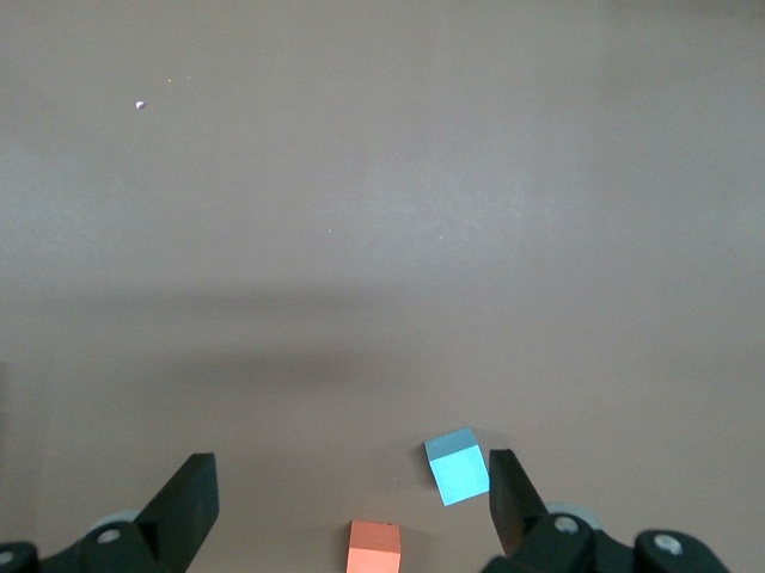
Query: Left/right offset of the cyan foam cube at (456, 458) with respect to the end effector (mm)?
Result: 96 millimetres right
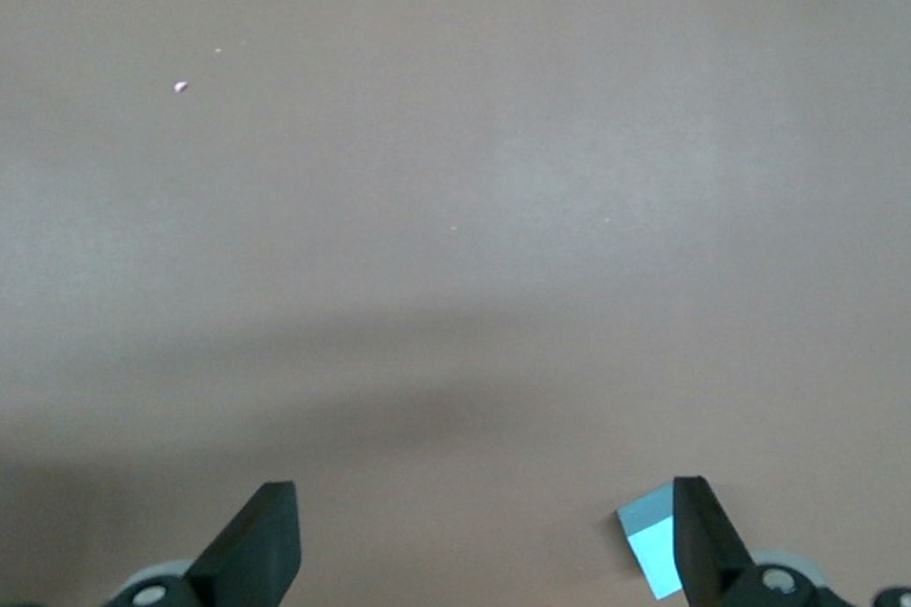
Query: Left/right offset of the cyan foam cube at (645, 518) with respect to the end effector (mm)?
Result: 112 millimetres right
